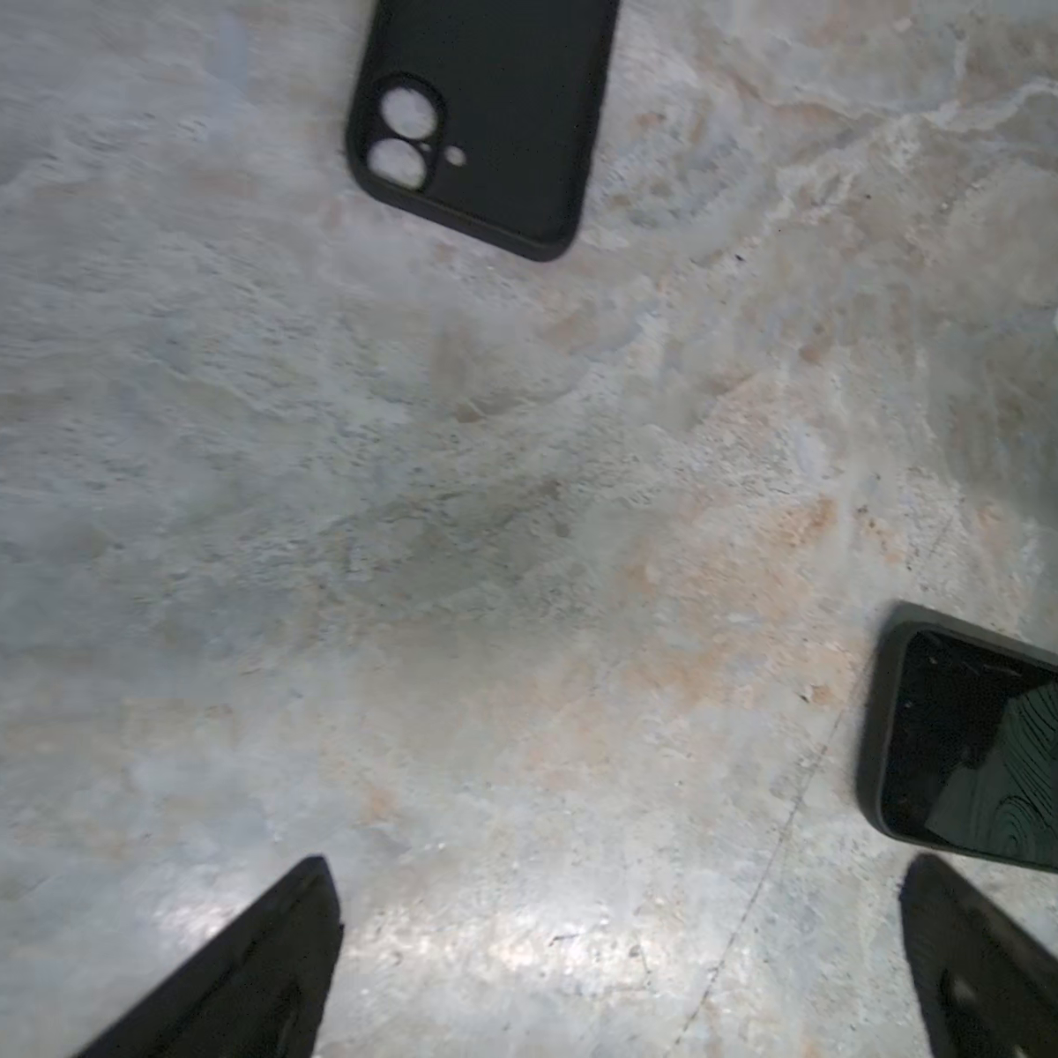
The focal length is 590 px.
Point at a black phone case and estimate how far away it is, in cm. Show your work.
Position in the image: (507, 63)
Endpoints: (355, 87), (595, 133)
Size in pixels = √((595 - 355)² + (133 - 87)²) = 244 px
Real size ≈ 7.7 cm
Depth = focal length · real size / size in pixels = 590 · 7.7 / 244 = 18.6 cm
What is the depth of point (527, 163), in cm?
20.0
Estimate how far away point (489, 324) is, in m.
0.195
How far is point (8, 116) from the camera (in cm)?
16.1
